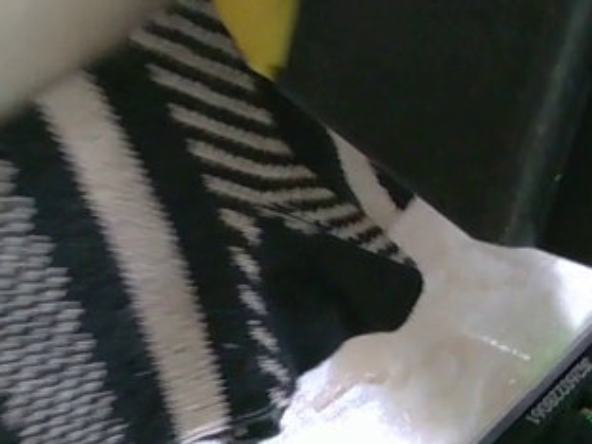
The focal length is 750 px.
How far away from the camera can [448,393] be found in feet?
0.832

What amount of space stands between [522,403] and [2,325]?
226mm

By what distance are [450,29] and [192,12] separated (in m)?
0.068

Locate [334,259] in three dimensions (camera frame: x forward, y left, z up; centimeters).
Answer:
(16.9, -0.8, -0.8)

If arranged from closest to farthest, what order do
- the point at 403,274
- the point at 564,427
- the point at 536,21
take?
the point at 536,21, the point at 403,274, the point at 564,427

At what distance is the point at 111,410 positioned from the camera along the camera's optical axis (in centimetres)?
13.9

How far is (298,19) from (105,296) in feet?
0.216

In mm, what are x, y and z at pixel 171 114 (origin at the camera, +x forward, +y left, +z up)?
(138, 23, 20)

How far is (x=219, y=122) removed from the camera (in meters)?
0.144

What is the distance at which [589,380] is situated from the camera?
0.316m

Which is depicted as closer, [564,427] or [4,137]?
[4,137]

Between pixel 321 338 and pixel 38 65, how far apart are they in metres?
0.089

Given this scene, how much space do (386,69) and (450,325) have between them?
0.165 m

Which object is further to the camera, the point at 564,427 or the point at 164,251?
the point at 564,427

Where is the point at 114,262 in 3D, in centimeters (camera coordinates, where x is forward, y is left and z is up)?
(13.6, 3.4, -0.8)

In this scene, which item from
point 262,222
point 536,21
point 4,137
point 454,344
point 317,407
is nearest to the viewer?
point 536,21

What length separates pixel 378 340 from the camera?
0.218m

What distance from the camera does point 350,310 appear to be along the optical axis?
180 millimetres

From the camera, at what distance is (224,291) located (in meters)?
0.149

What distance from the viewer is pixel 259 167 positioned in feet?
0.495

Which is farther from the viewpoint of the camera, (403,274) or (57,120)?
(403,274)

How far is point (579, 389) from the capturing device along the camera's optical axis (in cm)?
31.2

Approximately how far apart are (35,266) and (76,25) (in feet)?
0.140
